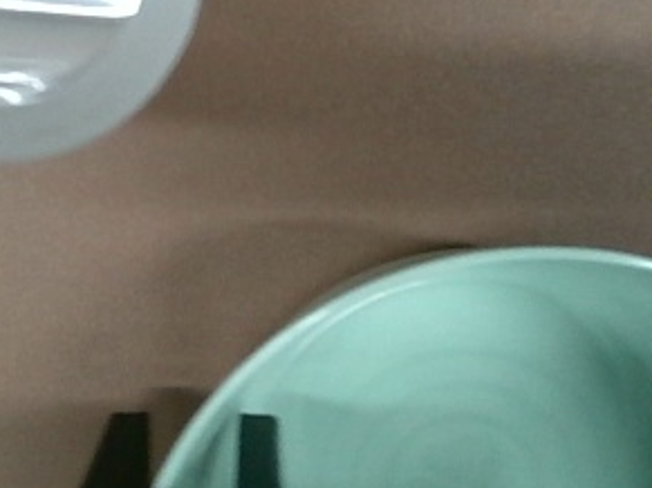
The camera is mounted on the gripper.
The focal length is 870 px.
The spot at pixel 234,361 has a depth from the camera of 0.171 metres.
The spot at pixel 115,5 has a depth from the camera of 0.152 metres.
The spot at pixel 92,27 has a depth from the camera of 0.152 metres.
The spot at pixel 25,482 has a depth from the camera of 0.172 metres.
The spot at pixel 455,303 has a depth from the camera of 0.170 metres.
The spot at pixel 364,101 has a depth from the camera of 0.161 metres.
